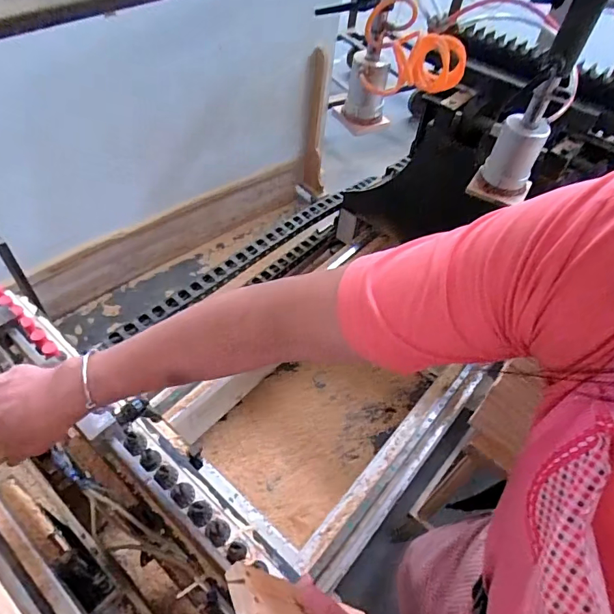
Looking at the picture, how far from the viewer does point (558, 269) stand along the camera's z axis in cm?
23.9

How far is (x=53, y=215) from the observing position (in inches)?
58.51

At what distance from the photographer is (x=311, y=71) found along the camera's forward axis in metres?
2.10

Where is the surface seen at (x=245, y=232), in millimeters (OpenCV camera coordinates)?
(-275, -333, 2036)

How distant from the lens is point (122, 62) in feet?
3.63

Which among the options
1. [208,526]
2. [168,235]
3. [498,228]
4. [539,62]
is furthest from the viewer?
[168,235]

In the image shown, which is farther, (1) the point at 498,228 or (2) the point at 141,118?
(2) the point at 141,118

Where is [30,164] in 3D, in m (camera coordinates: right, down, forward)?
(-0.775, -0.400, 1.280)

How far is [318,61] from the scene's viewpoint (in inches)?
84.37

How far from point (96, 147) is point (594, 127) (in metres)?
1.39

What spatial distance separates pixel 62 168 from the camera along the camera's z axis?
134.9 centimetres

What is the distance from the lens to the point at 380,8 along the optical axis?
0.74m

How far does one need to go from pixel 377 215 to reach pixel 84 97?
0.96 m

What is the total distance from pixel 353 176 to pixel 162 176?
1391 mm

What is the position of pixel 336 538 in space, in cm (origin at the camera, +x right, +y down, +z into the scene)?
(6.6, 51.2, 102.0)

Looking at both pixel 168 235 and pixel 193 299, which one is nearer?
pixel 193 299

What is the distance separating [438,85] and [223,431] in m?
1.12

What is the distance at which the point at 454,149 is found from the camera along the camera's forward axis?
1.36 m

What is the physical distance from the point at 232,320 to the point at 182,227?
154.5 cm

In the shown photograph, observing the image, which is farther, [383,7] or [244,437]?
[244,437]

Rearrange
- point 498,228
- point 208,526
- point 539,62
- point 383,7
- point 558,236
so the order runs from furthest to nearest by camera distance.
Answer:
point 539,62 → point 383,7 → point 208,526 → point 498,228 → point 558,236

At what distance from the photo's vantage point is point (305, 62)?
2030 mm

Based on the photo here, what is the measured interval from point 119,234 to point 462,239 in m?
1.60
